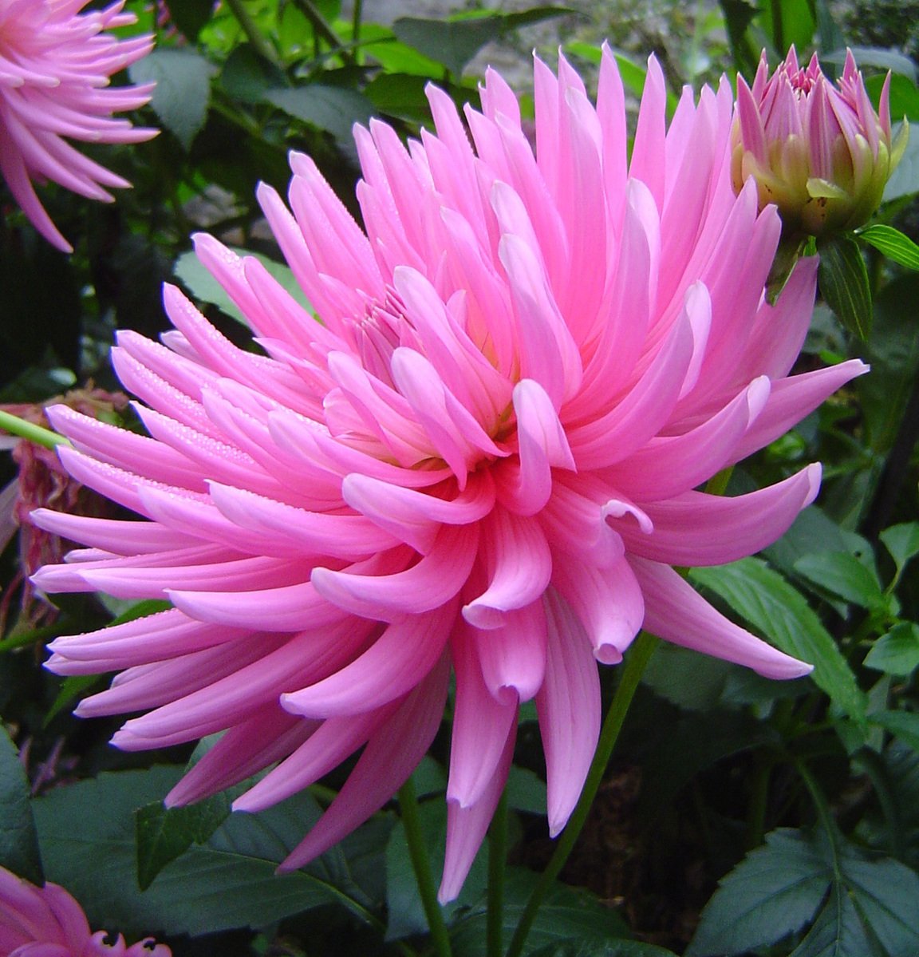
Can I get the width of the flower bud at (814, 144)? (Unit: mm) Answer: 35 mm
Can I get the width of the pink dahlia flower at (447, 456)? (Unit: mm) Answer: 156 mm
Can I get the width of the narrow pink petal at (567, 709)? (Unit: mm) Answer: 11 mm
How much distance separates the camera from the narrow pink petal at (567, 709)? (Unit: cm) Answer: 25 cm
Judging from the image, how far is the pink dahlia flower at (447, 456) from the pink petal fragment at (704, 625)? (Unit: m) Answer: 0.06 m
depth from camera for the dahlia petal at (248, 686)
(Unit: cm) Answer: 25 cm
